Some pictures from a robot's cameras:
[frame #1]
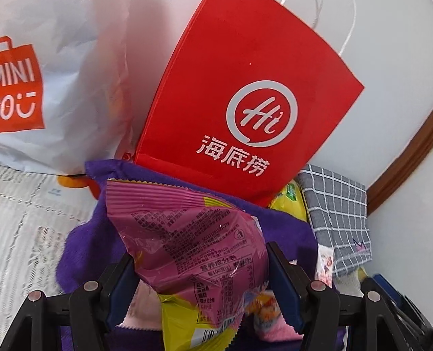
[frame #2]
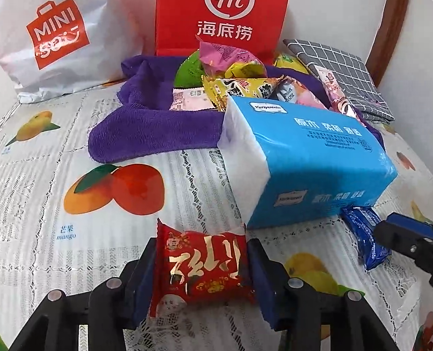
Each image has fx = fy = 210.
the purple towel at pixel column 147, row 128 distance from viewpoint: 16 cm
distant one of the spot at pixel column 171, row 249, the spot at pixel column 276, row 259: The spot at pixel column 276, row 259
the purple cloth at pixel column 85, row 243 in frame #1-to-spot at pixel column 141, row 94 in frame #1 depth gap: 15 cm
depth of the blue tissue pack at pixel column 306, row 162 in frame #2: 11 cm
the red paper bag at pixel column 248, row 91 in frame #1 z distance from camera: 20 cm
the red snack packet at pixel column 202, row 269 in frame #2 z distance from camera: 9 cm
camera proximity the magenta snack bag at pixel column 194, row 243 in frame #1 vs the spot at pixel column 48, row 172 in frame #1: The magenta snack bag at pixel column 194, row 243 in frame #1
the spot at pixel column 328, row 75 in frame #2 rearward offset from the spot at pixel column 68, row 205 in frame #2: 14 cm
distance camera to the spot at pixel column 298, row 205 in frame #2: 13 cm
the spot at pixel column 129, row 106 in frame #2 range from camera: 16 cm
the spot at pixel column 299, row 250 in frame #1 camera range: 31 cm
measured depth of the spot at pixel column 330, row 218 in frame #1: 39 cm
